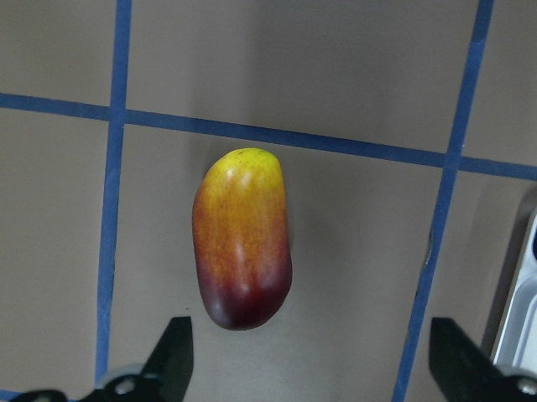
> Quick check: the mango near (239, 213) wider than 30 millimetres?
Yes
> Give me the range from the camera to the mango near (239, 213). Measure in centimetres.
About 23.8 centimetres
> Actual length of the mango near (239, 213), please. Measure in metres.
About 0.115 metres
